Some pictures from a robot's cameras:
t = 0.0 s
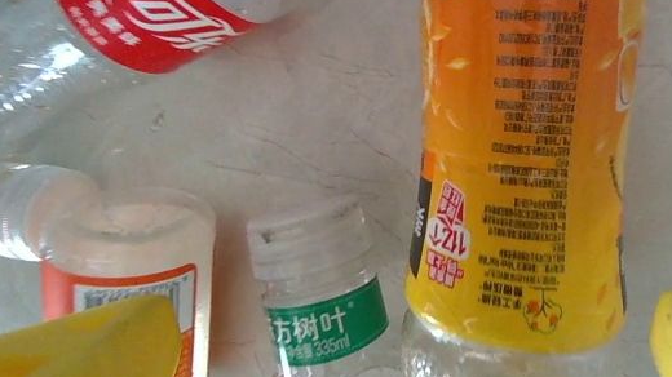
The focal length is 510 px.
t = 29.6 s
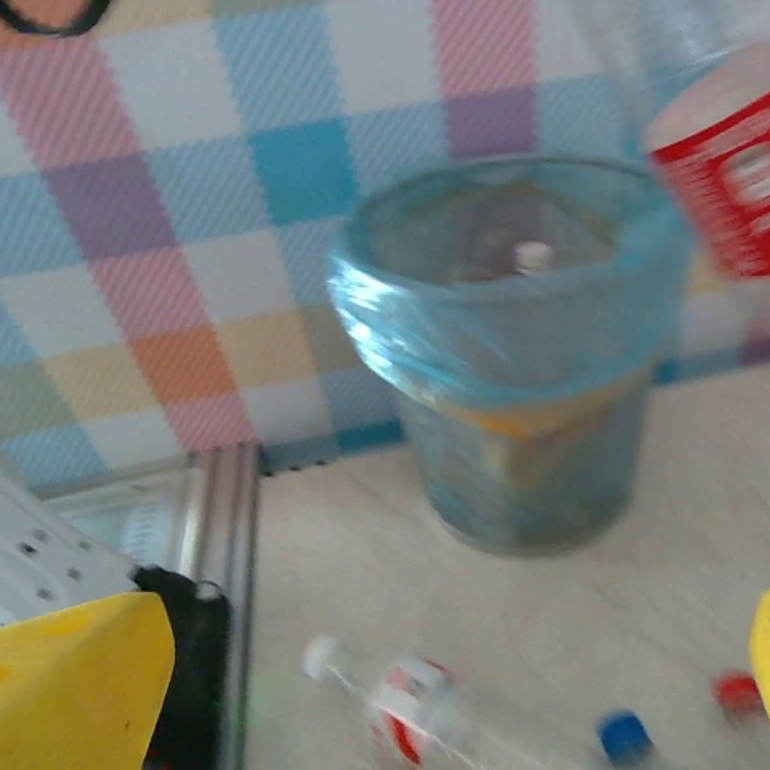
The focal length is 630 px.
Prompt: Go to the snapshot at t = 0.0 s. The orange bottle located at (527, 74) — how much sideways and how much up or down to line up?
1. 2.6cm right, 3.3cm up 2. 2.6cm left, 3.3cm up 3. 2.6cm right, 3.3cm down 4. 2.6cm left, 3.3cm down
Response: 1.

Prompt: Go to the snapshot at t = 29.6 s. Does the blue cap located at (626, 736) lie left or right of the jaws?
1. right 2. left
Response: 1.

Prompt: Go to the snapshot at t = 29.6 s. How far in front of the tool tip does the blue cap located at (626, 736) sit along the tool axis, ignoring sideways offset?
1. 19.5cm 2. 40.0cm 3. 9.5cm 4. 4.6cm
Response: 1.

